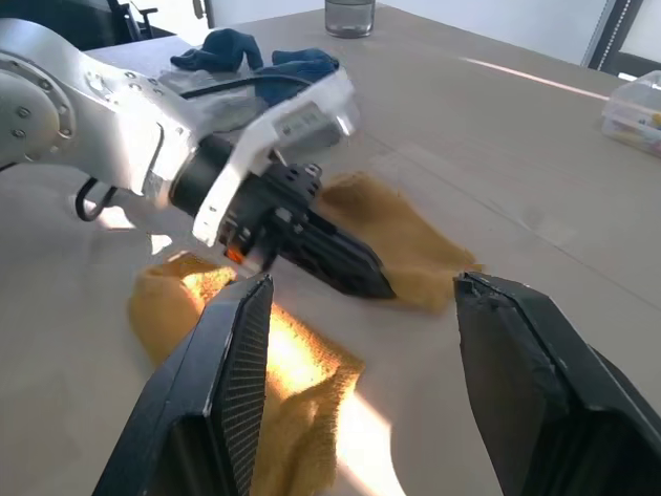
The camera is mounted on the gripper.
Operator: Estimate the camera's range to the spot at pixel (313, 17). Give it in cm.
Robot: Approx. 75.0 cm
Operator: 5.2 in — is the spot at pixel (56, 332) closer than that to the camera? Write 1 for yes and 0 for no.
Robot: 0
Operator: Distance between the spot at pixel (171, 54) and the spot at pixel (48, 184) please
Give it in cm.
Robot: Approx. 34.4 cm
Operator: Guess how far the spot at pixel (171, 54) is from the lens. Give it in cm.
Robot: Approx. 60.6 cm
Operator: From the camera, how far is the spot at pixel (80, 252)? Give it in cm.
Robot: Approx. 29.5 cm
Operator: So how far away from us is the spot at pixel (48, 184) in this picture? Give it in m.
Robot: Approx. 0.355 m
